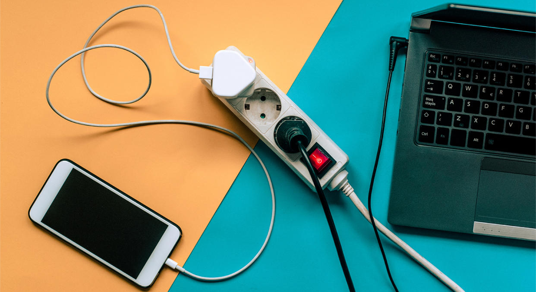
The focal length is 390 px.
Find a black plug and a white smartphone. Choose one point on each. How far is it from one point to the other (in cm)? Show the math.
Black plug: pixel (291, 134), depth ≈ 38.0 cm
White smartphone: pixel (104, 223), depth ≈ 43.5 cm
Gap in the image plane ≈ 22.6 cm
Depth gap = 43.5 - 38.0 = 5.5 cm
Total distance = √(gap in the image plane² + depth gap²) = √(22.6² + 5.5²) = 23.3 cm
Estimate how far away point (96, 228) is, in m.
0.436
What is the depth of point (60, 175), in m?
0.436
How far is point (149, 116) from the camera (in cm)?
44.7
